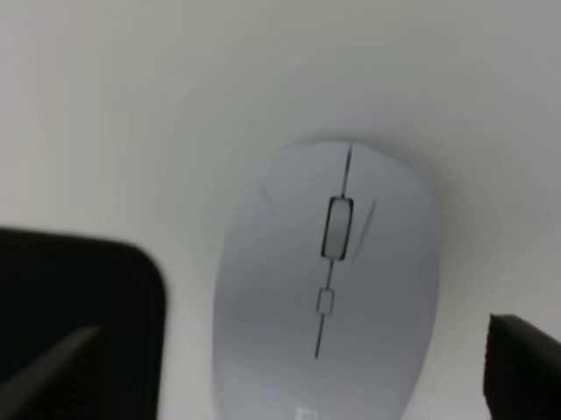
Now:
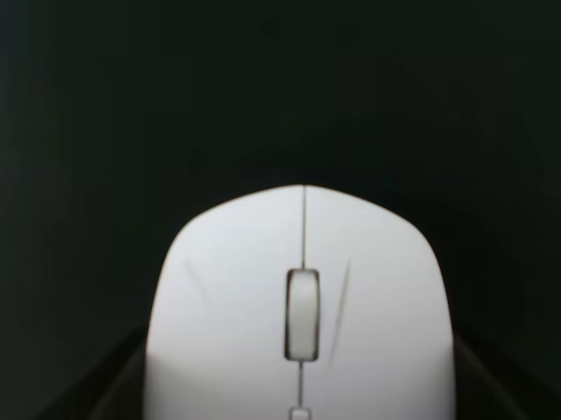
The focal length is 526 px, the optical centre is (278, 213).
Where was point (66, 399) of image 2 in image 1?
on the gripper
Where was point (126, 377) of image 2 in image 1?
on the gripper
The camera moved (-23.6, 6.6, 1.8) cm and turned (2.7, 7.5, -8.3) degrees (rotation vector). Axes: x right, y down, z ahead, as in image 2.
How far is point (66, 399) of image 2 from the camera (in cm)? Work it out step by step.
Match in image 1: it moves with the camera, so can't triangulate
Estimated depth ≈ 8.7 cm
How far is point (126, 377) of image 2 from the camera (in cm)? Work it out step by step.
Match in image 1: it moves with the camera, so can't triangulate
Estimated depth ≈ 10.5 cm
